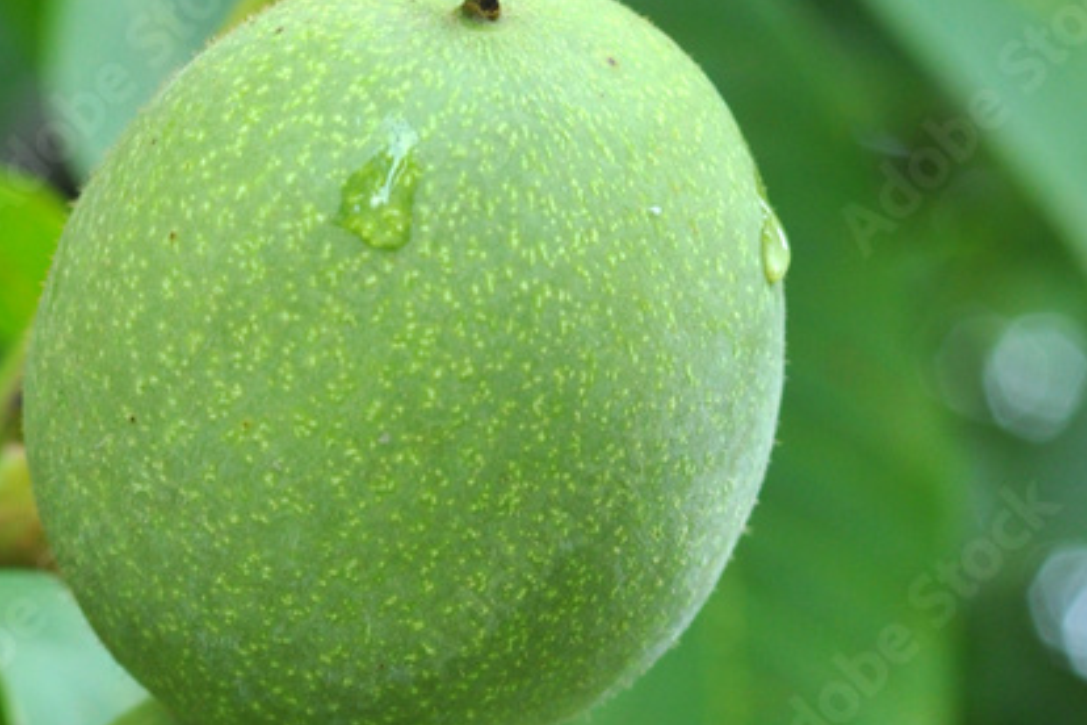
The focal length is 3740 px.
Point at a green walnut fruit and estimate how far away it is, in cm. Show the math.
Position in the image: (405, 363)
Edges: (185, 710), (634, 17)
Size in the image = √((634 - 185)² + (710 - 17)²) = 826 px
Real size ≈ 4.4 cm
Distance = focal length × real size / size in the image = 3740 × 4.4 / 826 = 19.9 cm
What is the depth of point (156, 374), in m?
0.20
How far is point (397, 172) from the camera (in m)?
0.20
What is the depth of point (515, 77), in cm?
19.7
